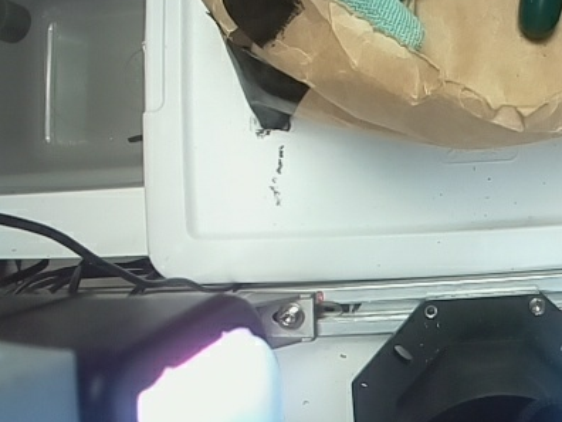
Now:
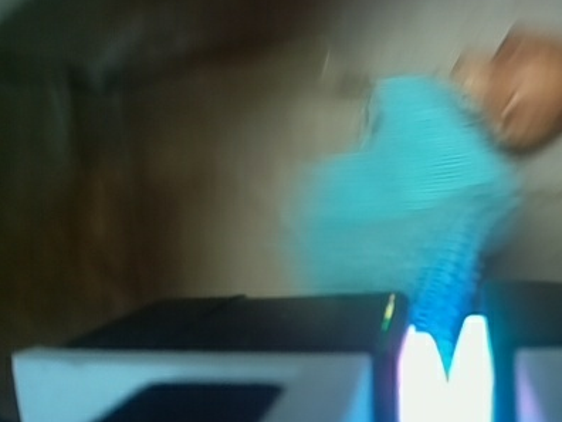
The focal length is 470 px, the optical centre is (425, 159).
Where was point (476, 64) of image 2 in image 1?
out of view
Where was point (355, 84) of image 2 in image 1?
out of view
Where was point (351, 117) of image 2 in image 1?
out of view
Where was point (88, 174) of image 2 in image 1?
out of view
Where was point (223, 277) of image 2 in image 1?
out of view
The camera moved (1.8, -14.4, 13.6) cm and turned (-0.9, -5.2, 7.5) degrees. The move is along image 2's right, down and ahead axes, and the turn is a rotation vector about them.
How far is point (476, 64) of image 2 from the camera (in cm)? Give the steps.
In image 1: out of view, so can't triangulate
Depth ≈ 12.8 cm
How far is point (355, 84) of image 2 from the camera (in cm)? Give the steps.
In image 1: out of view, so can't triangulate
Depth ≈ 14.8 cm
